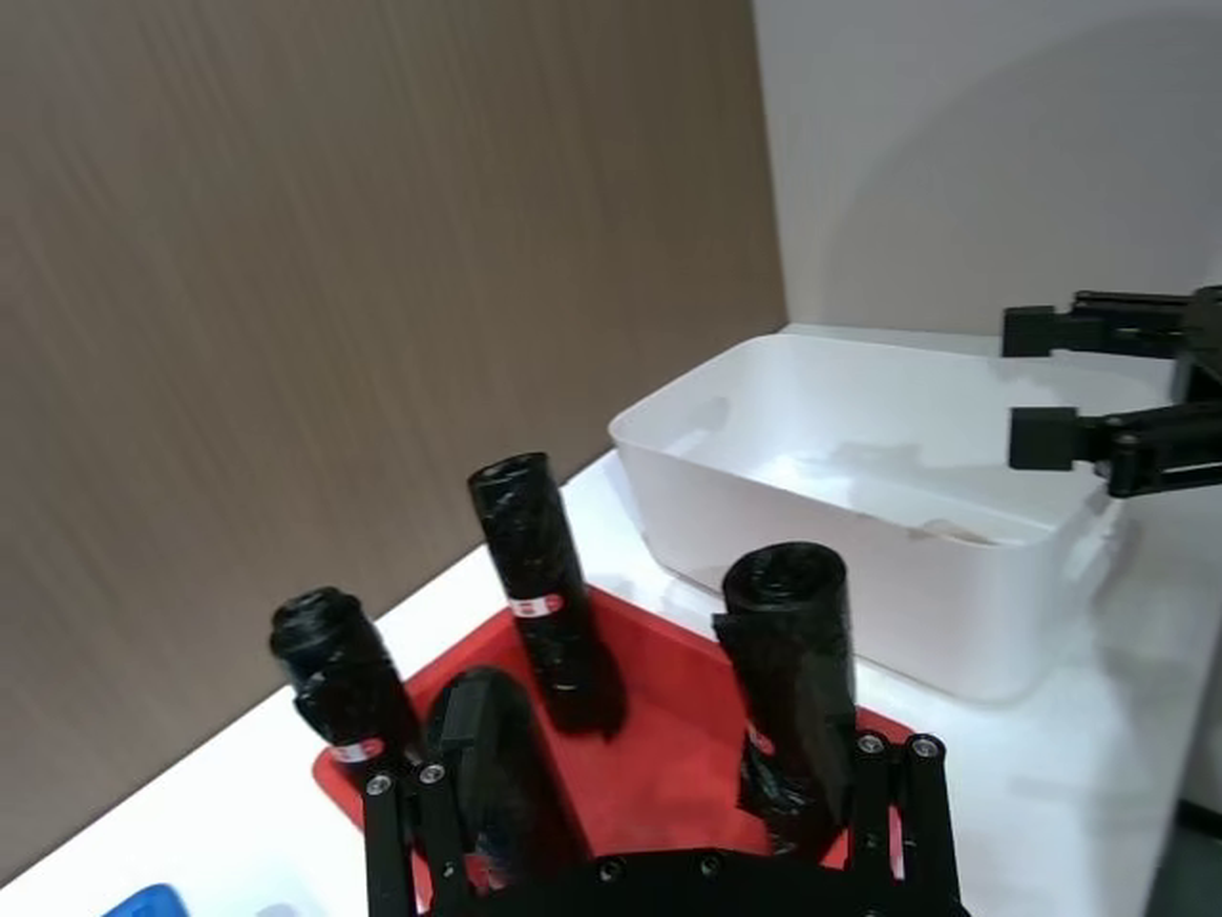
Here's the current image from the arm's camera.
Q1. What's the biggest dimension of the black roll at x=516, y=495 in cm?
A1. About 15.7 centimetres.

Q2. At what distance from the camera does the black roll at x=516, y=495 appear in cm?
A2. Approximately 38.3 centimetres.

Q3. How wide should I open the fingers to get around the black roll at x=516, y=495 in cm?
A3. Maybe 4.1 centimetres.

